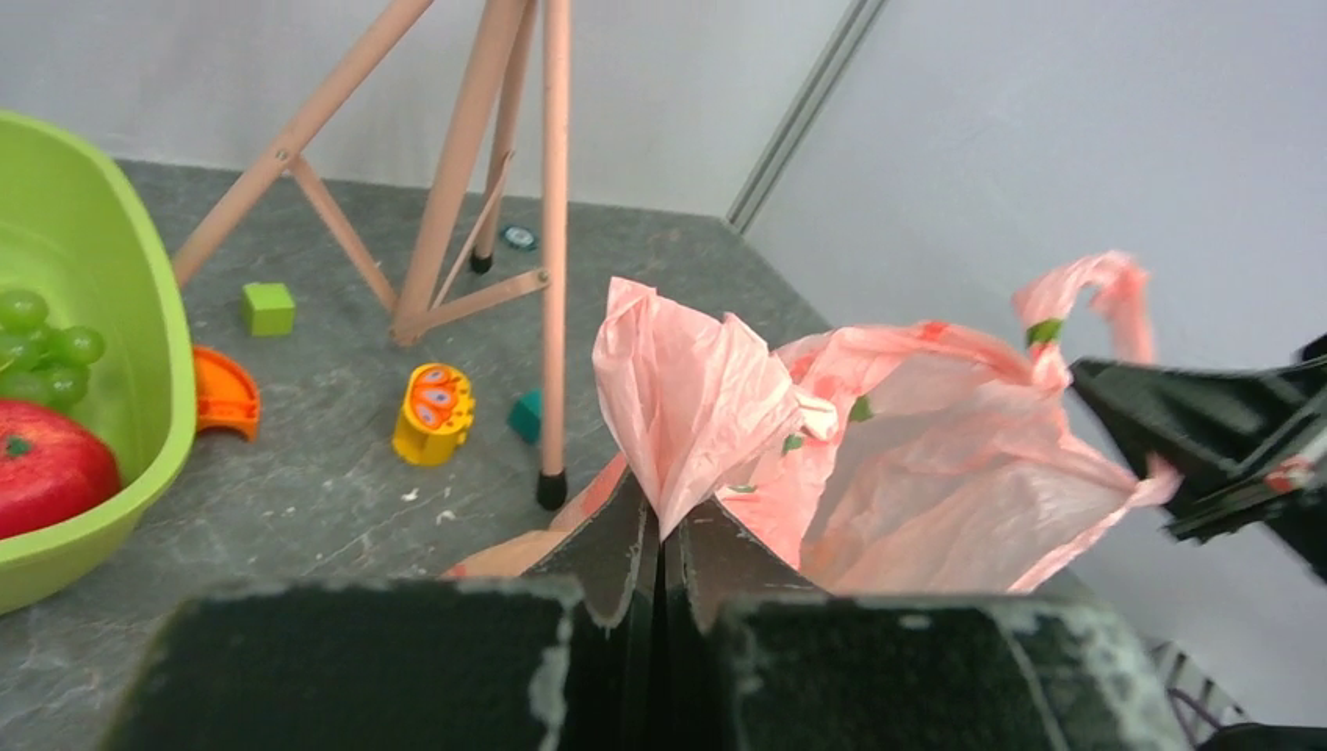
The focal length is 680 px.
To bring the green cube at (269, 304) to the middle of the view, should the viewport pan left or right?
Left

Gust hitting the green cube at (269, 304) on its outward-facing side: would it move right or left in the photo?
Right

